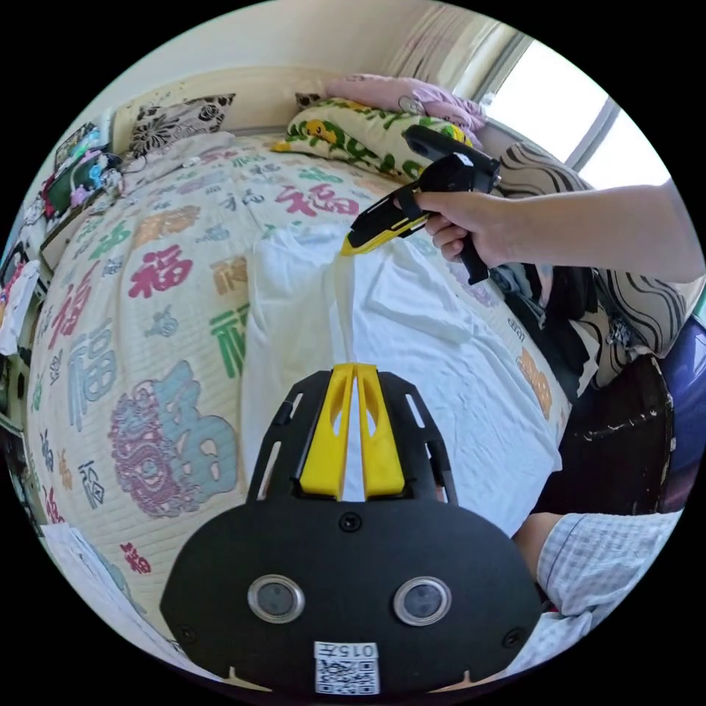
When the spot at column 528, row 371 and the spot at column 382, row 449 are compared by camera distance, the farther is the spot at column 528, row 371.
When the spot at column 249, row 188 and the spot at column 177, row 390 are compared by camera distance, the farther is the spot at column 249, row 188.
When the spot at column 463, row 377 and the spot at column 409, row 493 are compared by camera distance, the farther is the spot at column 463, row 377.
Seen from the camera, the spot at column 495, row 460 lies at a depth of 0.230 m.
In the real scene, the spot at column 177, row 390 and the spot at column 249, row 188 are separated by 0.483 m, point to point.
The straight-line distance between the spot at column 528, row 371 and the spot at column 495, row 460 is 0.217 m.
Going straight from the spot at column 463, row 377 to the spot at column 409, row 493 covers 0.249 m.
